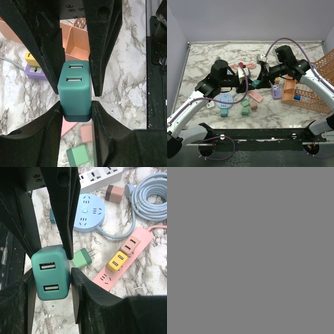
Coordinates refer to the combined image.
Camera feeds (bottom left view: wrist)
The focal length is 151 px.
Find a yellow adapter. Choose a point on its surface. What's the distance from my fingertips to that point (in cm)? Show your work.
Where the fingertips would meet: pixel (54, 270), depth ≈ 14.9 cm
Yellow adapter: pixel (117, 261), depth ≈ 31.9 cm
Ahead = object depth - fingertip depth = 31.9 - 14.9 = 17.0 cm
Right of the fingertips ≈ 12.5 cm
Down from the fingertips ≈ 0.2 cm
Total distance = √(ahead² + right² + down²) = √(17.0² + 12.5² + 0.2²) = 21.1 cm
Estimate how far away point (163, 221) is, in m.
0.392
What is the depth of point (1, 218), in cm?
11.4
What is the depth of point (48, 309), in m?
0.394
